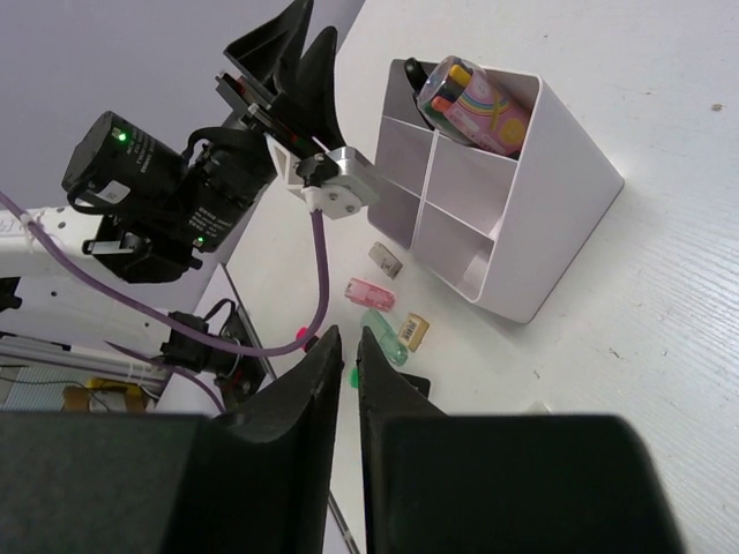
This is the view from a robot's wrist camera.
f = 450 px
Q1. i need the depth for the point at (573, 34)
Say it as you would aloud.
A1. forty-four centimetres

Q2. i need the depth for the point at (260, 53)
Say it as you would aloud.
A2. thirty-four centimetres

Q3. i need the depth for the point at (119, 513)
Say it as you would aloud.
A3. three centimetres

